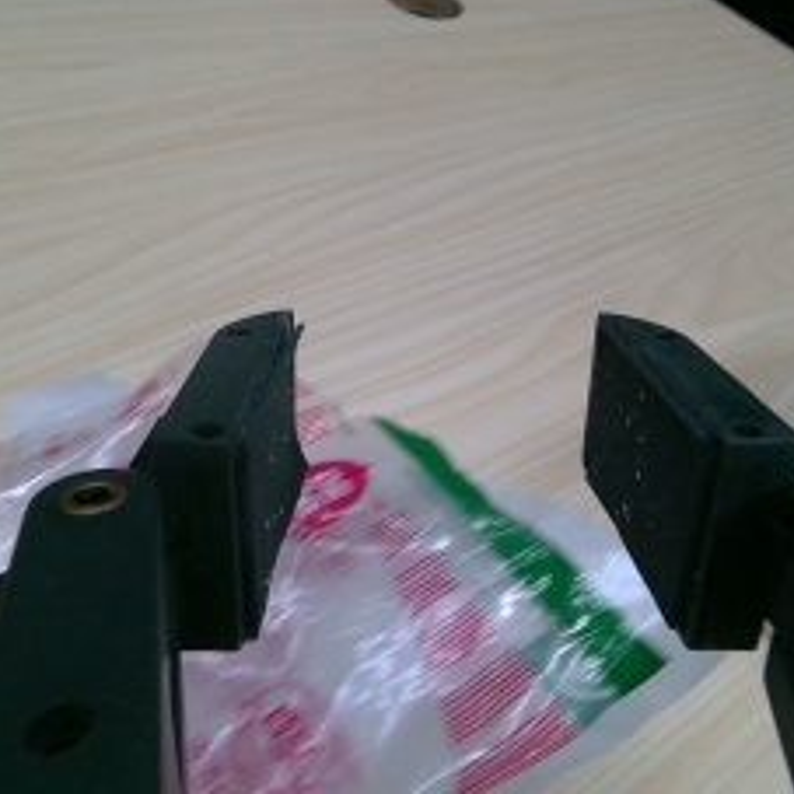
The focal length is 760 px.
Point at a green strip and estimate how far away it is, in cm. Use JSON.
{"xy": [627, 662], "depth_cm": 14.8}
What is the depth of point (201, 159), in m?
0.317
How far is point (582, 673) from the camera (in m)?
0.148
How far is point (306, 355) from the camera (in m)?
0.258
